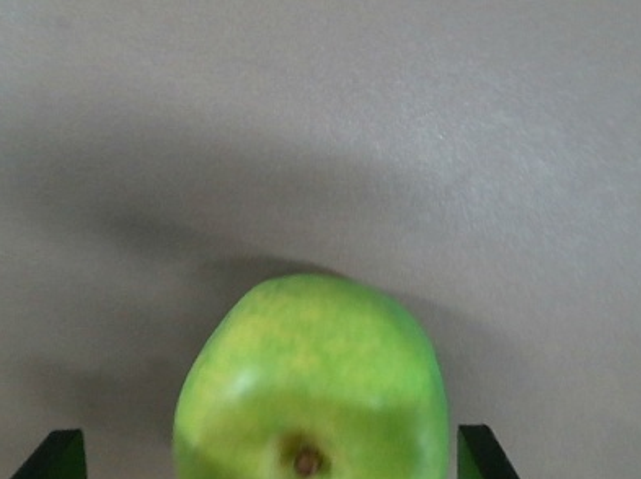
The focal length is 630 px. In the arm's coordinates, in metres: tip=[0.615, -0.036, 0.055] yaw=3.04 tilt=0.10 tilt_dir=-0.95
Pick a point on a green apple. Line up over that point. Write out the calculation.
Green apple: pixel (312, 430)
Spot straight below the gripper: (272, 439)
Error right in the picture ≈ 0.011 m
Error up in the picture ≈ 0.005 m
Picture right, in the arm's axes = (cos(yaw), sin(yaw)) = (cos(3.04), sin(3.04)) = (-0.995, 0.101)
Picture up, in the arm's axes = (-sin(yaw), cos(yaw)) = (-0.101, -0.995)
Move = error right · picture right + error up · picture up = 0.011 · (-0.995, 0.101) + 0.005 · (-0.101, -0.995) = (-0.011, -0.004) m
New position = tip + move = (0.615, -0.036) + (-0.011, -0.004) = (0.604, -0.040) m
Distance to move = √((-0.011)² + (-0.004)²) = 0.012 m
Lined up before moving (within 0.02 m)? 0.012 < 0.02, so yes
